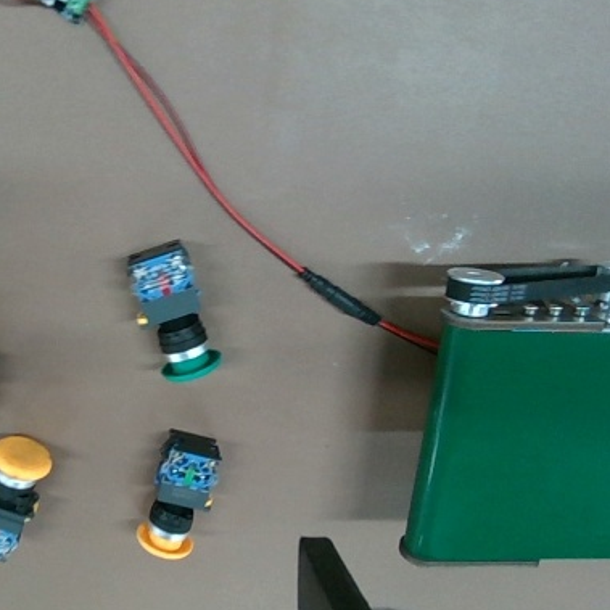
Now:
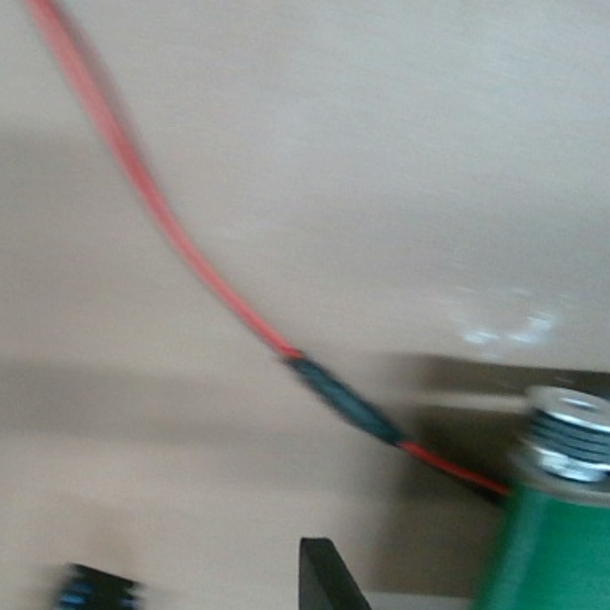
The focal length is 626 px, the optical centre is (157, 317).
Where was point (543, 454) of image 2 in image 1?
[454, 304]
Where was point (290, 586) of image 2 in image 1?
[316, 432]
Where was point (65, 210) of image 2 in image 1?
[153, 191]
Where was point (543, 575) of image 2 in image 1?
[464, 378]
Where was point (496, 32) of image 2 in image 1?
[407, 57]
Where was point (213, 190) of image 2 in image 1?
[243, 170]
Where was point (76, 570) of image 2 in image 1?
[173, 432]
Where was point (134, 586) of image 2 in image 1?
[213, 441]
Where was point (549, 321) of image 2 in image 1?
[464, 233]
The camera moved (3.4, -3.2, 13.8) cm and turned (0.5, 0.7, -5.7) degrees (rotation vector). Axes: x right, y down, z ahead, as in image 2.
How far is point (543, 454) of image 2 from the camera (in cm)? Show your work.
Same point in image 1: (454, 304)
Lens distortion: small
Without the rotation = (454, 304) rotated by (-0.5, -0.7, 5.7) degrees = (444, 339)
Shift in y = 339 - 454 = -115 px
Pixels from centre = 339 - 317 = 22 px
Depth = (focal length * move down - pixels from centre * move ahead) / shift = (626 * (-3.2) - 22 * 13.8) / (-115) = (-2003.2 - 303.6) / (-115) = -2306.8 / (-115) = 20.1 cm
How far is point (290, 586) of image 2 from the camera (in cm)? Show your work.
Same point in image 1: (316, 432)
Lens distortion: small
Without the rotation = (316, 432) rotated by (-0.5, -0.7, 5.7) degrees = (296, 452)
Shift in y = 452 - 586 = -134 px
Pixels from centre = 452 - 317 = 135 px
Depth = (focal length * move down - pixels from centre * move ahead) / shift = (626 * (-3.2) - 135 * 13.8) / (-134) = (-2003.2 - 1863) / (-134) = -3866.2 / (-134) = 28.9 cm
